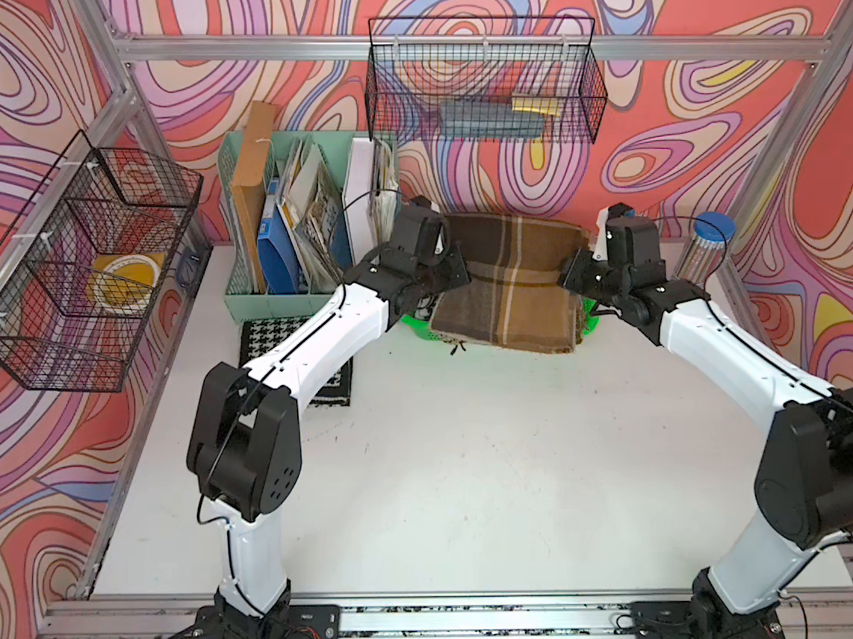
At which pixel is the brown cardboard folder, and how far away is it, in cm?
(249, 189), 84.7 cm
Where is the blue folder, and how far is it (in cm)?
(281, 269), 98.0 cm
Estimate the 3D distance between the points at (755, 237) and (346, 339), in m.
0.98
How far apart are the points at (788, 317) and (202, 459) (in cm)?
104.9
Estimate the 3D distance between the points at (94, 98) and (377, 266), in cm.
59.5
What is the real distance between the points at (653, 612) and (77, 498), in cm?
86.4
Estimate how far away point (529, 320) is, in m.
0.91
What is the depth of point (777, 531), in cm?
50.8
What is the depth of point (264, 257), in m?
0.96
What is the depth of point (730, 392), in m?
0.56
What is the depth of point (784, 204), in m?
1.06
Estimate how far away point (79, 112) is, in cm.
85.0
